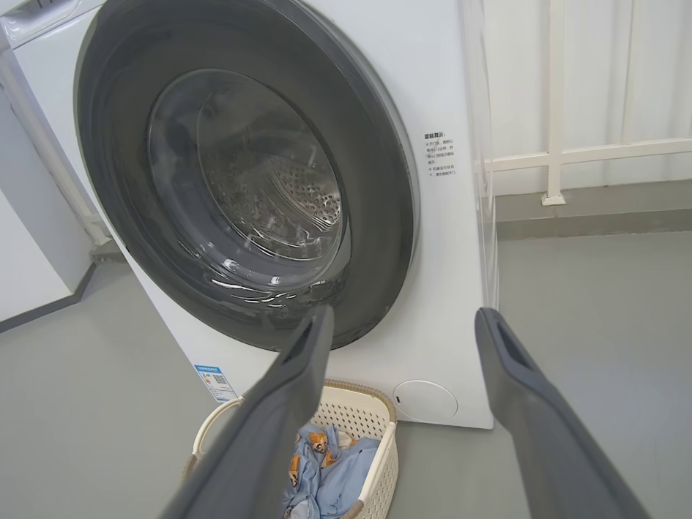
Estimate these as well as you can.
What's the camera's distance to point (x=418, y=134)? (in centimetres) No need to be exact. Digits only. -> 36
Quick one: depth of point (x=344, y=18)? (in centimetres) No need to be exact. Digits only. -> 33
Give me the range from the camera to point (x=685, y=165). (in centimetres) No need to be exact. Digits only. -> 98
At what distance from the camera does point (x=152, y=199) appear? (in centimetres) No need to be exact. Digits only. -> 55
